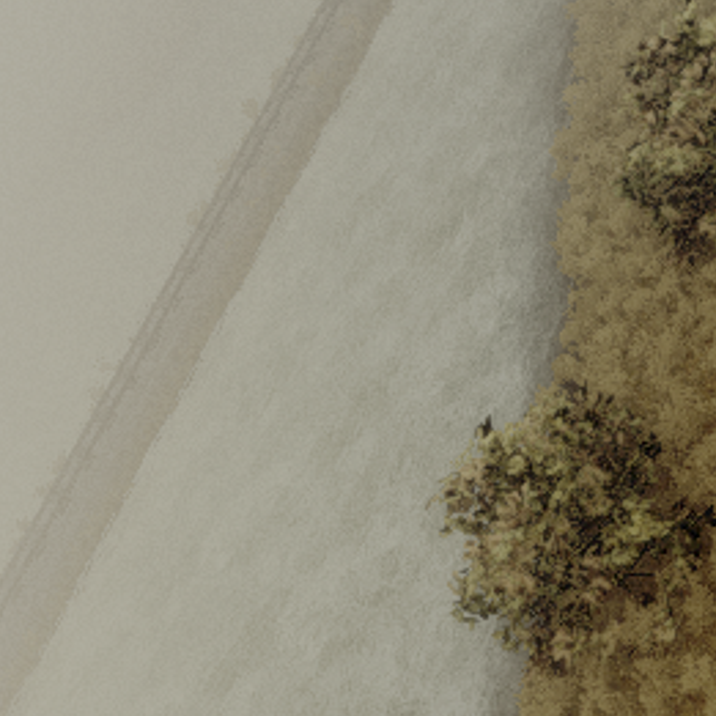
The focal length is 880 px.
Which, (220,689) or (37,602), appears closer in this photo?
(220,689)

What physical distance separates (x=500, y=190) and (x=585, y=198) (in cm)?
359

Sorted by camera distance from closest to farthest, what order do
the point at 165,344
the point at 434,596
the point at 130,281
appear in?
the point at 434,596 → the point at 165,344 → the point at 130,281

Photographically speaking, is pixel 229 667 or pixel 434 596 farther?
pixel 229 667

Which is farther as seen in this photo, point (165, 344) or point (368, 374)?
point (165, 344)

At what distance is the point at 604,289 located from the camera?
1397cm

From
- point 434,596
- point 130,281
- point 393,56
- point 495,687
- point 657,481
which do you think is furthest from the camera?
point 130,281

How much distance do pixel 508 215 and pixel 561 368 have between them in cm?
517

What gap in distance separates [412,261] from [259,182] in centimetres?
1178

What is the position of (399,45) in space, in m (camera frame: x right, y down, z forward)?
(1.37, -10.12, 27.74)

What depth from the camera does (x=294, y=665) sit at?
17.4 m

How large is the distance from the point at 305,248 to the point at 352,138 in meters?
3.92

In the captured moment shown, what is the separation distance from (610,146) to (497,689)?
928cm

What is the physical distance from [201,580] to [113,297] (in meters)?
23.5

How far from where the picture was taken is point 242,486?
22848mm

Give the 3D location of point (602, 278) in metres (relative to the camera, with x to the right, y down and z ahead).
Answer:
(3.90, -1.29, 13.49)

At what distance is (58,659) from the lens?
27831 mm

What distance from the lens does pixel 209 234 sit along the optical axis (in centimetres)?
3141

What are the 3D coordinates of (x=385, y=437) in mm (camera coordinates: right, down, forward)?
(658, 1539, 18149)

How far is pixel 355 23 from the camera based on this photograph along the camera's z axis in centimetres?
3023
